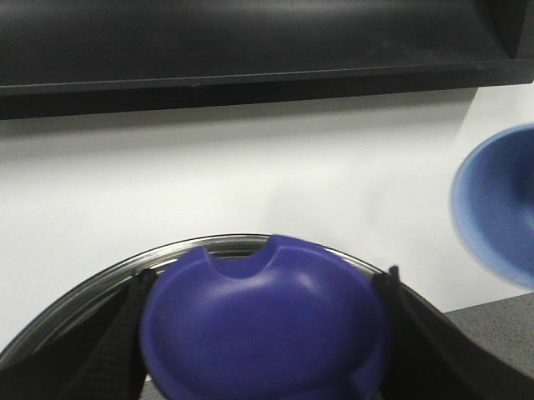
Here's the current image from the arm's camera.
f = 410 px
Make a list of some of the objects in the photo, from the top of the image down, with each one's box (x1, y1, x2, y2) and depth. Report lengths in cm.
1. black range hood: [0, 0, 534, 119], 28.2 cm
2. light blue cup: [451, 123, 534, 288], 22.9 cm

